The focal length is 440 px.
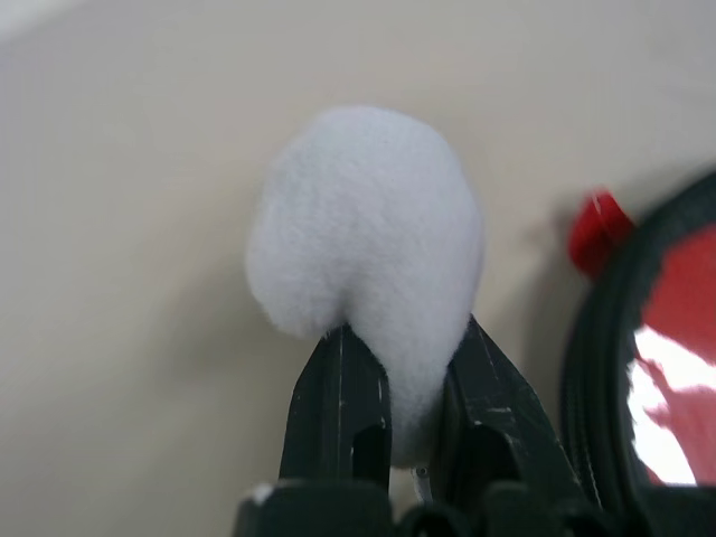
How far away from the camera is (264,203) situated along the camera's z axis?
0.08 metres

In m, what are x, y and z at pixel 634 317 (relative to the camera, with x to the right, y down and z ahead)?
(0.074, 0.012, 0.118)

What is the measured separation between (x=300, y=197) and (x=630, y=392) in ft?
0.31

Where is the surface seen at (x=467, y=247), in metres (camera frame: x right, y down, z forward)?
(0.018, -0.004, 0.073)

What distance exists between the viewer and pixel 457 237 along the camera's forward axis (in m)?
0.07

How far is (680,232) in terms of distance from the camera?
0.13 meters

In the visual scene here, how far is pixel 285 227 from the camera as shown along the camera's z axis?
2.86 inches

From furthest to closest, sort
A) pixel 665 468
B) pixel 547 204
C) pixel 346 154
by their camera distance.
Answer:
pixel 547 204, pixel 665 468, pixel 346 154

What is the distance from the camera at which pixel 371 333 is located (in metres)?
0.07

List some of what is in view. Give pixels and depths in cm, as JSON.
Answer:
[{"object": "white puff", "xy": [369, 229], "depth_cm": 6.8}]

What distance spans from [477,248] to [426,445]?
1.33 inches

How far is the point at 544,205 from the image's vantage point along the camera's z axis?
6.35 inches

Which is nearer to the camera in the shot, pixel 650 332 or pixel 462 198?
pixel 462 198

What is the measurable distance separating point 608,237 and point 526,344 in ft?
0.14

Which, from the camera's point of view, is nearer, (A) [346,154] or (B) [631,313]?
(A) [346,154]

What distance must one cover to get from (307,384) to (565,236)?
0.399ft

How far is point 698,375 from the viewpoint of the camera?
0.12 m

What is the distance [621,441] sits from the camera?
103 millimetres
